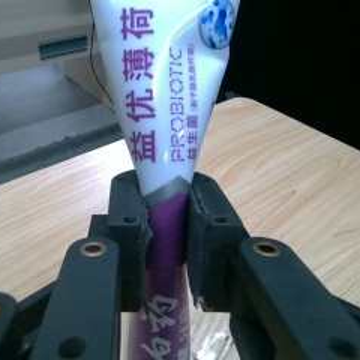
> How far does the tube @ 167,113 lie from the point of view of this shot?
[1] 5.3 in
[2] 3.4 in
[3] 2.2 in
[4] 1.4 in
[2]
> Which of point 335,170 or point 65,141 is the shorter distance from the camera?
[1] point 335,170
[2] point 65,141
[1]
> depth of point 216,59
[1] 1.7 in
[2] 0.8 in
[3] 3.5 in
[3]
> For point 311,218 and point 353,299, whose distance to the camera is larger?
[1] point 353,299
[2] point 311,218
[2]
